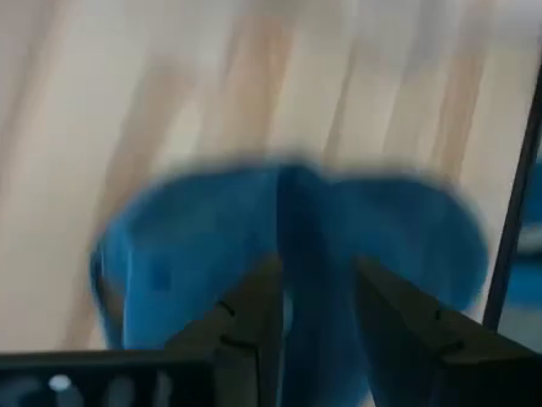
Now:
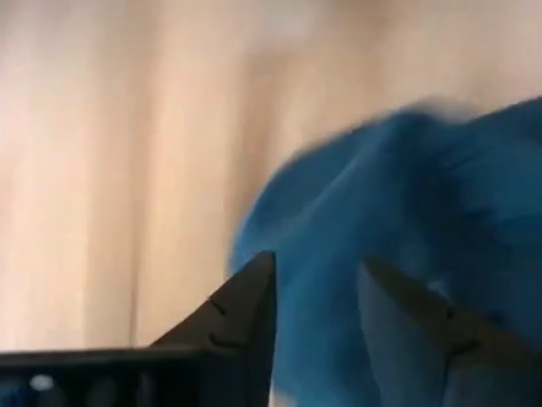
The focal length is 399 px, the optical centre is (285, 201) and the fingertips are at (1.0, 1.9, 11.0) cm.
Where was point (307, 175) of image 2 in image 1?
[193, 191]
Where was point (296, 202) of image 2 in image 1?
[177, 211]
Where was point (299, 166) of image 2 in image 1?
[188, 183]
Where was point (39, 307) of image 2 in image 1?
out of view
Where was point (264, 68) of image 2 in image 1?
[160, 87]
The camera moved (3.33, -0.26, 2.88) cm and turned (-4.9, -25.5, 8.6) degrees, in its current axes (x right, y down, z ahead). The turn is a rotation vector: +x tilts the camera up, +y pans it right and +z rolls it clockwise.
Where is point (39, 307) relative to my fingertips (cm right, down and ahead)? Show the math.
Same point in image 1: out of view, so can't triangulate
Depth by eye ≈ 24.3 cm
Right of the camera ≈ -15.2 cm
Down from the camera ≈ 6.5 cm
Offset = (right, down, depth) - fingertips = (-15.2, 6.5, 24.3) - (1.0, 1.9, 11.0) = (-16.2, 4.6, 13.3) cm
Between the fingers? no
